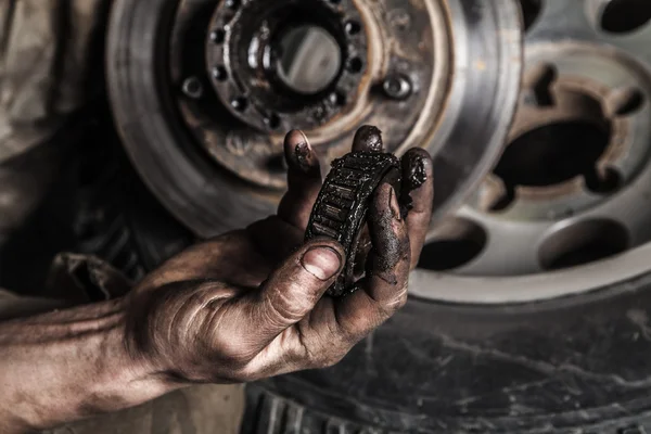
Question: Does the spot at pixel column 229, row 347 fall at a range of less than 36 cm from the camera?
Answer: No.

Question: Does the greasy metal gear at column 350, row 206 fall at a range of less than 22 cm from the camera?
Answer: No.

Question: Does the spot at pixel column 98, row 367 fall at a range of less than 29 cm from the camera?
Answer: No.

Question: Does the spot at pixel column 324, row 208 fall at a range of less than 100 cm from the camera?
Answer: Yes.

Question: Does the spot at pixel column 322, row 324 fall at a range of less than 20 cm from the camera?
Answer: No.

